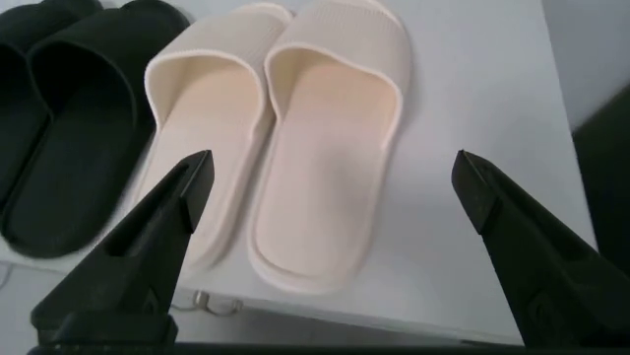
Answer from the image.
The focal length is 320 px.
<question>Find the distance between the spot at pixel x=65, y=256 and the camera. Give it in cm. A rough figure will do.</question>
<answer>Roughly 25cm.</answer>
